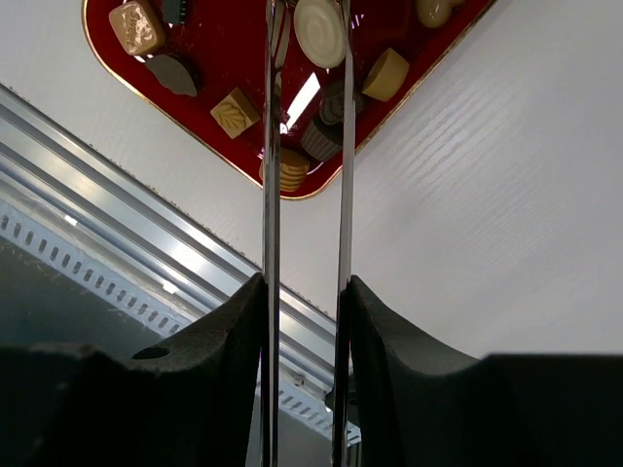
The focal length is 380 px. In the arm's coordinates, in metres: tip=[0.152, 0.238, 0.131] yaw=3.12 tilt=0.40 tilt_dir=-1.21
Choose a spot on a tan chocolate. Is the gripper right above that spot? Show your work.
Tan chocolate: pixel (134, 23)
Going straight down, the gripper lands at: (334, 185)
Error right in the image ≈ -0.115 m
Error up in the image ≈ 0.089 m
Image right, in the arm's axes = (cos(yaw), sin(yaw)) = (cos(3.12), sin(3.12)) = (-1.000, 0.022)
Image up, in the arm's axes = (-sin(yaw), cos(yaw)) = (-0.022, -1.000)
Move = error right · image right + error up · image up = -0.115 · (-1.000, 0.022) + 0.089 · (-0.022, -1.000) = (0.113, -0.092) m
Goal = tip + move = (0.152, 0.238) + (0.113, -0.092) = (0.265, 0.146) m
Distance to move = √(0.113² + (-0.092)²) = 0.146 m
Lined up (within 0.02 m)? 0.146 ≥ 0.02, so no
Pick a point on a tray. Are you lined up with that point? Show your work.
Tray: pixel (221, 34)
Going straight down, the gripper lands at: (334, 185)
Error right in the image ≈ -0.069 m
Error up in the image ≈ 0.083 m
Image right, in the arm's axes = (cos(yaw), sin(yaw)) = (cos(3.12), sin(3.12)) = (-1.000, 0.022)
Image up, in the arm's axes = (-sin(yaw), cos(yaw)) = (-0.022, -1.000)
Move = error right · image right + error up · image up = -0.069 · (-1.000, 0.022) + 0.083 · (-0.022, -1.000) = (0.067, -0.085) m
Goal = tip + move = (0.152, 0.238) + (0.067, -0.085) = (0.219, 0.153) m
Distance to move = √(0.067² + (-0.085)²) = 0.108 m
Lined up (within 0.02 m)? 0.108 ≥ 0.02, so no
